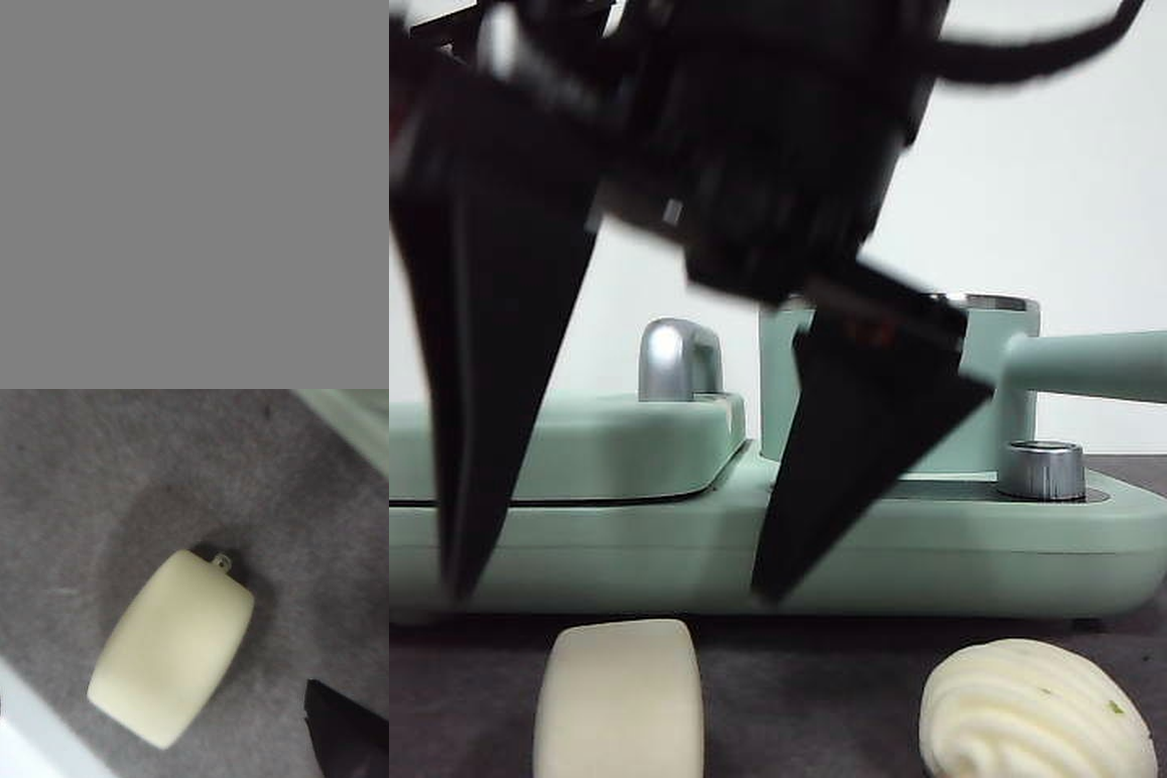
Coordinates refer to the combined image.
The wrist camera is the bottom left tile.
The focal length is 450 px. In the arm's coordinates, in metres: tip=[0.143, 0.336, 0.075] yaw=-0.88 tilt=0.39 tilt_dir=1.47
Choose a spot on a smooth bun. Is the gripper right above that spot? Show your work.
Smooth bun: at (173, 646)
Where the gripper would land: (174, 674)
Error right in the picture ≈ 0.000 m
Error up in the picture ≈ 0.009 m
Picture right, in the arm's axes = (cos(yaw), sin(yaw)) = (cos(-0.88), sin(-0.88)) = (0.637, -0.771)
Picture up, in the arm's axes = (-sin(yaw), cos(yaw)) = (0.771, 0.637)
Move = error right * picture right + error up * picture up = 0.000 * (0.637, -0.771) + 0.009 * (0.771, 0.637) = (0.007, 0.006) m
Goal = tip + move = (0.143, 0.336) + (0.007, 0.006) = (0.150, 0.342) m
Distance to move = sqrt(0.007^2 + 0.006^2) = 0.009 m
Lined up (within 0.02 m)? 0.009 < 0.02, so yes
